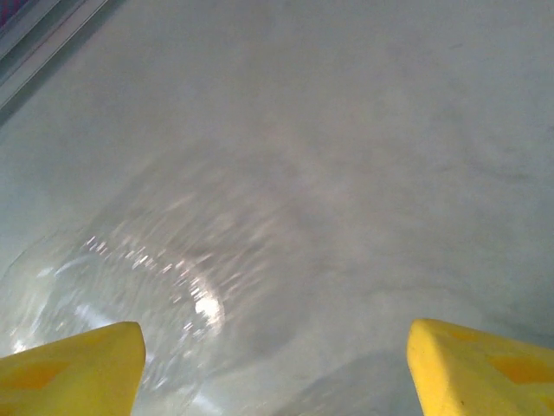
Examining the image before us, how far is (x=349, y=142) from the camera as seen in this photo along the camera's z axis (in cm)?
25.9

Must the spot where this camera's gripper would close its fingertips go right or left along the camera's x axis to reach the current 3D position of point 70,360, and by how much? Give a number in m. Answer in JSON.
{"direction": "left", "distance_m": 0.042}

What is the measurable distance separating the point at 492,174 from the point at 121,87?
0.30m

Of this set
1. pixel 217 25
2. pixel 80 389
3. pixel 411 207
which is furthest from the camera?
pixel 411 207

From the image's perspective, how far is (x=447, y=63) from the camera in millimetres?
268

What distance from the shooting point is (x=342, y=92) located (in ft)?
0.84

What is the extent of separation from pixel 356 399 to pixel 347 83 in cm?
25.1

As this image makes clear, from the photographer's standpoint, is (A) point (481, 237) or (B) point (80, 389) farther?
(A) point (481, 237)

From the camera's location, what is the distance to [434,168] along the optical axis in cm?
27.3

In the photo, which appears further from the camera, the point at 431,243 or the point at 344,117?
the point at 431,243

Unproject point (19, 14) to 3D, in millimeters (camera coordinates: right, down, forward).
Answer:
(-172, -132, 229)

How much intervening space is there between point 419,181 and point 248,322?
0.17 m

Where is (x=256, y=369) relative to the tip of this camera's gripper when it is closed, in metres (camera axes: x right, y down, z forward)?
(-0.013, 0.088, 0.167)

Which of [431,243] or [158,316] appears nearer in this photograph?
[158,316]

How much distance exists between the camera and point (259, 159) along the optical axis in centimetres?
24.9

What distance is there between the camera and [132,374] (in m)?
0.09

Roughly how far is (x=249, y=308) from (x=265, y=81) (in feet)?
0.55

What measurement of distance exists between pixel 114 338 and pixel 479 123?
0.30 m

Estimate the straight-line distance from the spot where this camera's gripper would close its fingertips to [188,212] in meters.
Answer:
0.17

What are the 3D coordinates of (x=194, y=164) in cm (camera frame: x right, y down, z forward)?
(-5.5, -3.2, 24.2)

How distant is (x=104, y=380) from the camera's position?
0.241 ft

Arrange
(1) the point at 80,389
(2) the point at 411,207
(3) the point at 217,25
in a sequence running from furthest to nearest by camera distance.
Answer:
1. (2) the point at 411,207
2. (3) the point at 217,25
3. (1) the point at 80,389

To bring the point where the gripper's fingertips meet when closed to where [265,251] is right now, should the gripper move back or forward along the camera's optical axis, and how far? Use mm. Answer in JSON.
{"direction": "forward", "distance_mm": 162}

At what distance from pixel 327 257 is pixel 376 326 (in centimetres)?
7.2

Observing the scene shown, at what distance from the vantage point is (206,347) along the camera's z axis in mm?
252

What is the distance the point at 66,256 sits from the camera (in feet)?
0.76

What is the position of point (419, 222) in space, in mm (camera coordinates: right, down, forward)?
(119, 11, 274)
